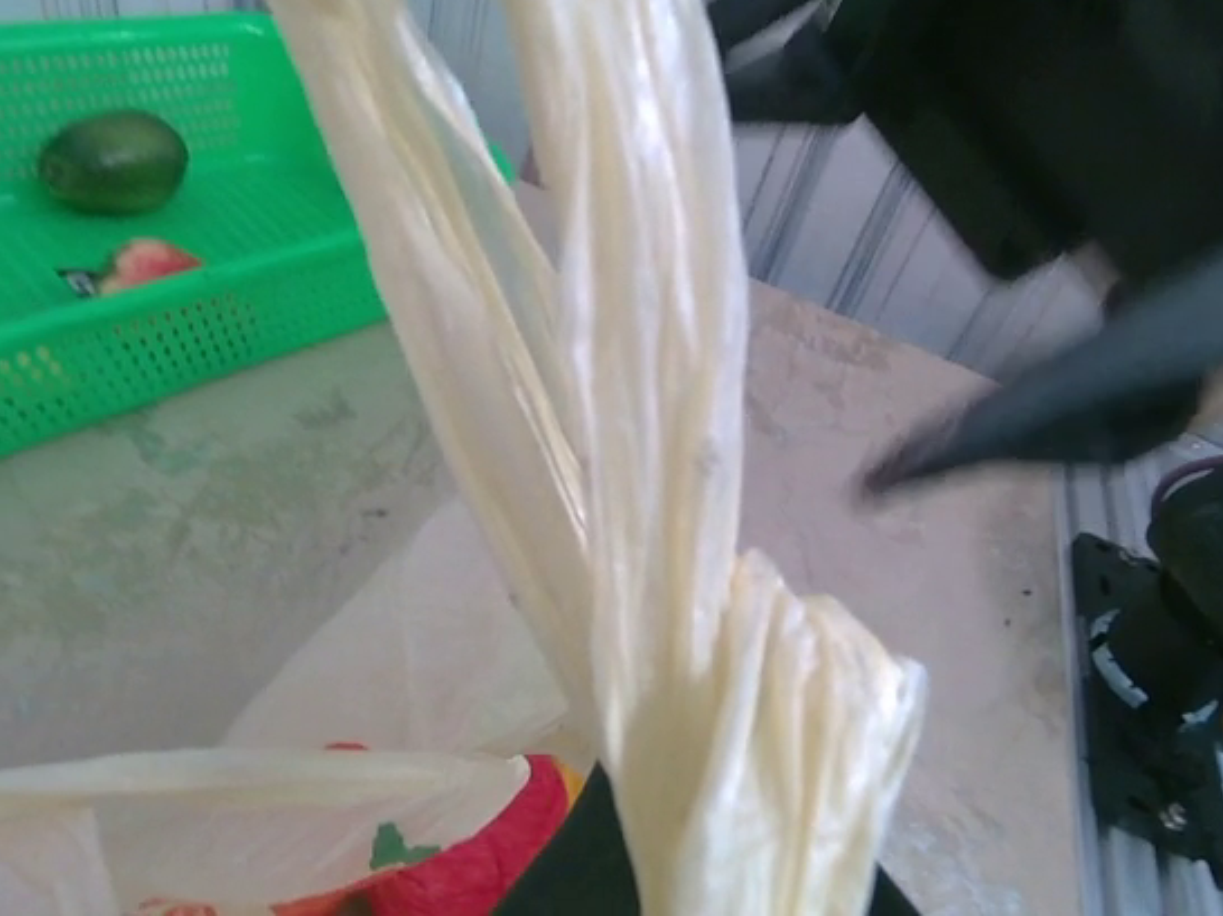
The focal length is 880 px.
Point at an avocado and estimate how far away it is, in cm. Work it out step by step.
Pixel: (115, 164)
Opposite edges: (113, 113), (113, 213)
Span in the image = 213 - 113 = 100 px
Physical span ≈ 5.9 cm
Distance = focal length × physical span / span in the image = 880 × 5.9 / 100 = 51.9 cm
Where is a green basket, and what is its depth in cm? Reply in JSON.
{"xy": [258, 211], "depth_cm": 58.4}
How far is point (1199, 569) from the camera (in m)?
0.415
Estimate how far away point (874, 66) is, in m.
0.181
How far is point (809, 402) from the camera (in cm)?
61.1
